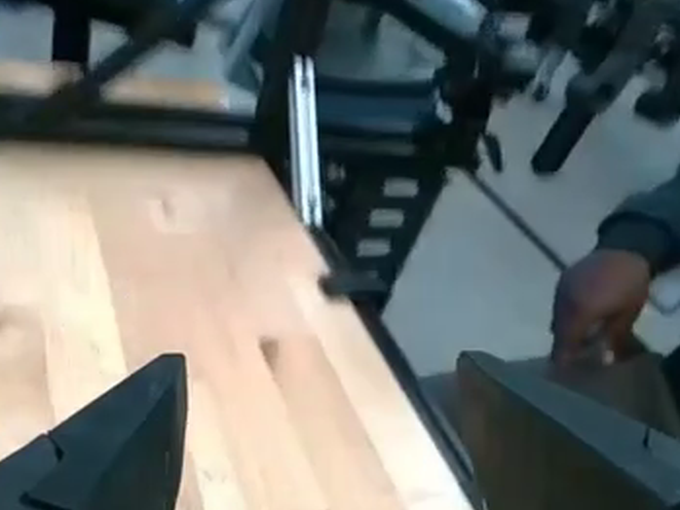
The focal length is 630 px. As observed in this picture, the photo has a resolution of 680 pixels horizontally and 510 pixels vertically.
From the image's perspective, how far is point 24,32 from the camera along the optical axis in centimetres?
72.0

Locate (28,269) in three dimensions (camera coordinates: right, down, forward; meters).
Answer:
(-0.215, 0.010, 0.411)

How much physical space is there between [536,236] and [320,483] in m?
2.340

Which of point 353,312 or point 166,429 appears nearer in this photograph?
point 166,429

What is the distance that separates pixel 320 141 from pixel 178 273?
0.897 ft

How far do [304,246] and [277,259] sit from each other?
37 millimetres

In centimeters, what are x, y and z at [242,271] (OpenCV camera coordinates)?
(-7.7, 1.3, 48.8)

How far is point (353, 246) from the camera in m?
0.763

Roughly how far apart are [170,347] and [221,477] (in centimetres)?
9.9

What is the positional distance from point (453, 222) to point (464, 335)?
661 millimetres

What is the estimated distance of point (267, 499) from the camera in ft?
1.115

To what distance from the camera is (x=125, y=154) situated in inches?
22.33

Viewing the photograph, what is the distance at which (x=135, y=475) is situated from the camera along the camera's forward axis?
7.4 centimetres

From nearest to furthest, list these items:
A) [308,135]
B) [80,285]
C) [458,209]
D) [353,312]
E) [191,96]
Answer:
[80,285], [353,312], [308,135], [191,96], [458,209]

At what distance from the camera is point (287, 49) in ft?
1.920

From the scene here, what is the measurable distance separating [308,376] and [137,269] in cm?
14.8

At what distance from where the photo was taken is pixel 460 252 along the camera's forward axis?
7.611ft

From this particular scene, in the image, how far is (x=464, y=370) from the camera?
106mm

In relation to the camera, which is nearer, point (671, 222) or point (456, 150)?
point (671, 222)

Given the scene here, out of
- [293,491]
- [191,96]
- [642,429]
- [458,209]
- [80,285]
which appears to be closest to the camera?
[642,429]

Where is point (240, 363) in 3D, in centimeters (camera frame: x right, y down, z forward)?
(-6.6, 7.1, 41.2)

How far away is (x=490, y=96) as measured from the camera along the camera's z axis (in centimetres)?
72.0

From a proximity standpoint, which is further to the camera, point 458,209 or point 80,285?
point 458,209
